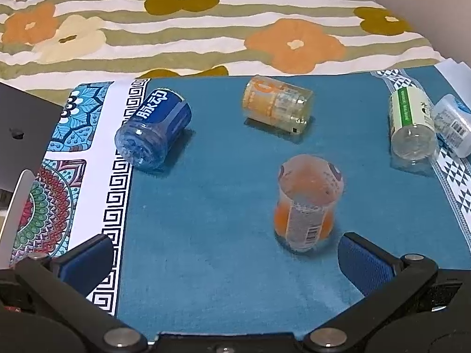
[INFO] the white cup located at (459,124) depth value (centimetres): 38.9
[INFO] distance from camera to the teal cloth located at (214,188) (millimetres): 394
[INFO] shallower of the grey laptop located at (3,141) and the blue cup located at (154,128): blue cup
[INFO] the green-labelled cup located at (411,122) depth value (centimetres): 38.1
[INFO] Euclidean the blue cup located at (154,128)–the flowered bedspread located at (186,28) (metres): 0.715
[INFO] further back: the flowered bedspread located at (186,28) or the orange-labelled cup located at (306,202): flowered bedspread
